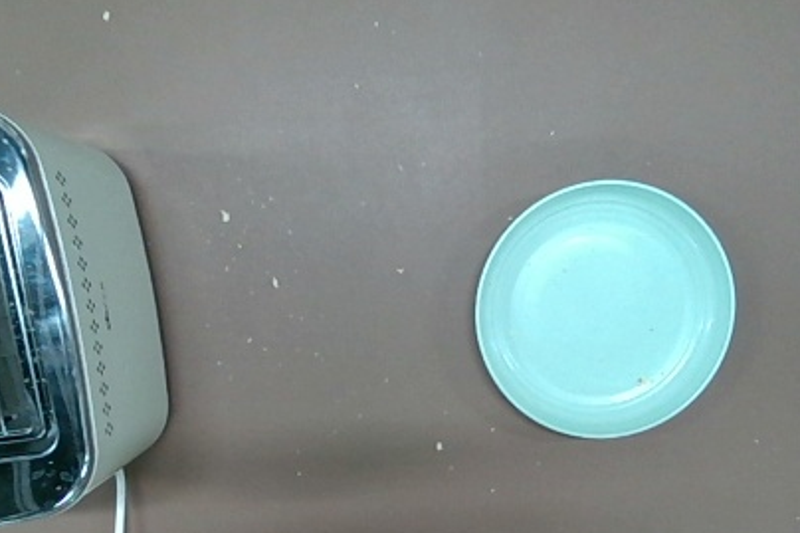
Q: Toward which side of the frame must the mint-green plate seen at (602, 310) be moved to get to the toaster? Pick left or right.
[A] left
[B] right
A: [A] left
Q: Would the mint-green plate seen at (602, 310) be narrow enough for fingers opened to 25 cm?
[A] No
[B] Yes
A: [B] Yes
